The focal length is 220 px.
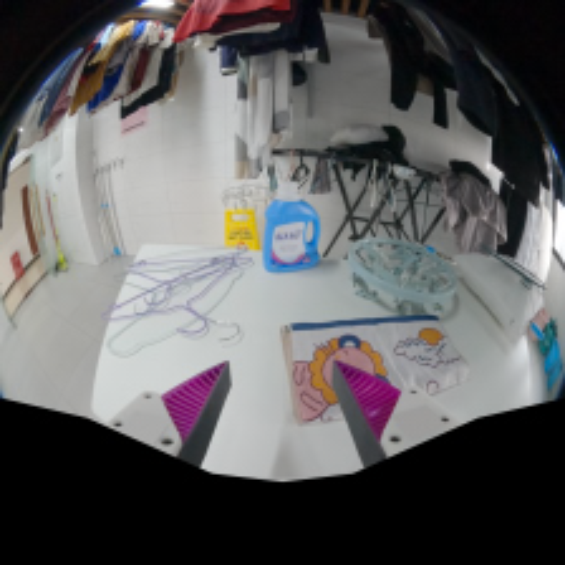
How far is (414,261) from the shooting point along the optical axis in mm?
559

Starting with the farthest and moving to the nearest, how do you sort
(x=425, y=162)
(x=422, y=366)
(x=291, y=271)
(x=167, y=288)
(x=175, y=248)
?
(x=425, y=162)
(x=175, y=248)
(x=291, y=271)
(x=167, y=288)
(x=422, y=366)

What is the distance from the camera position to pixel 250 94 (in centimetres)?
69.7

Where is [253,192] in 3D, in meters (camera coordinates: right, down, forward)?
(-0.144, -0.436, 1.020)

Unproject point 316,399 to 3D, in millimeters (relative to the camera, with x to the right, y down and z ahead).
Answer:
(47, 166, 277)

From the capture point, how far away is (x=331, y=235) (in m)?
1.751

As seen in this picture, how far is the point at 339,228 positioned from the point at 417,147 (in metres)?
0.940

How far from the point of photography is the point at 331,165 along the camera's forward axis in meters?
0.976

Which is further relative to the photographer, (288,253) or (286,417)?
(288,253)

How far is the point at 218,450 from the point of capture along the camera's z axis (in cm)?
21.0

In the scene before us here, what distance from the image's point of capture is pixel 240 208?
1460 mm

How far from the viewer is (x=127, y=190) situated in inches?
65.62

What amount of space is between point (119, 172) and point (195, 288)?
211.1 centimetres

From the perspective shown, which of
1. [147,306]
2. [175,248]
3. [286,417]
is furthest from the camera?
[175,248]

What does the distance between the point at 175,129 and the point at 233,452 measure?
202.4 cm

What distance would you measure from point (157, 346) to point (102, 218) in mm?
2525

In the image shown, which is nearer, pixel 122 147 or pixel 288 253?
pixel 288 253

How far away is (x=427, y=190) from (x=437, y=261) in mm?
660

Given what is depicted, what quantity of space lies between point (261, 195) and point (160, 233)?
1.445 m

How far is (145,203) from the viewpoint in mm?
1743

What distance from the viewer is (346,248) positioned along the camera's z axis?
1.777 meters

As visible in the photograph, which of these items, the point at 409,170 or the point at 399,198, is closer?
the point at 409,170

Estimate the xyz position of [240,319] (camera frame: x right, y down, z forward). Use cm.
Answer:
(-8.3, 7.4, 43.1)
